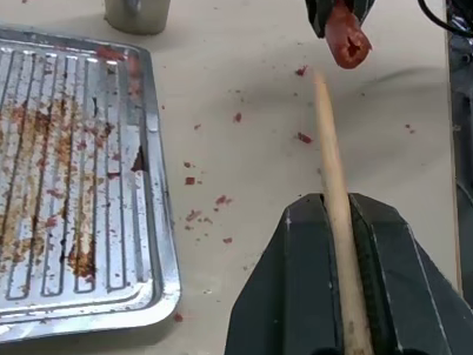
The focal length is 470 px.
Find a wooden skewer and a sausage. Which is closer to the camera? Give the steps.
Wooden skewer: at (357, 339), depth: about 6.6 cm
Sausage: at (350, 45), depth: about 21.7 cm
Depths: 6.6 < 21.7
Closer: wooden skewer
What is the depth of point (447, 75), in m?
0.414
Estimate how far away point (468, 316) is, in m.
0.065
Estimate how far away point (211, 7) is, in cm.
42.0
